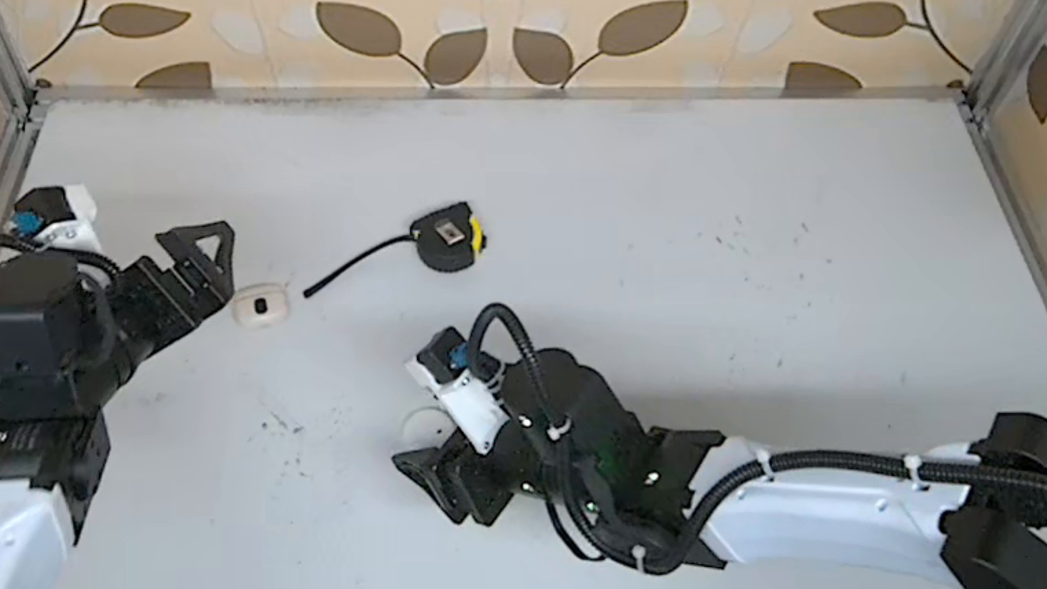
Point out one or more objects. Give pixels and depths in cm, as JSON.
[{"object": "black yellow tape measure", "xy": [449, 240], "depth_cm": 105.0}]
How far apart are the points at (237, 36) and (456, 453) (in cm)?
63.0
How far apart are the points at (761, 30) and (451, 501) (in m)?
0.70
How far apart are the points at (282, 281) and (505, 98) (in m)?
0.38
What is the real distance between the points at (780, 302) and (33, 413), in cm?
73.4
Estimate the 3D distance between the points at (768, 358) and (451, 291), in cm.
32.3
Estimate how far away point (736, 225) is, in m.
1.10
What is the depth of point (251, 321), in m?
1.01
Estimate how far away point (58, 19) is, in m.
1.19
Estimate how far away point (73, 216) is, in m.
0.73
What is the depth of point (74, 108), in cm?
122.5
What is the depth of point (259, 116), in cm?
121.5
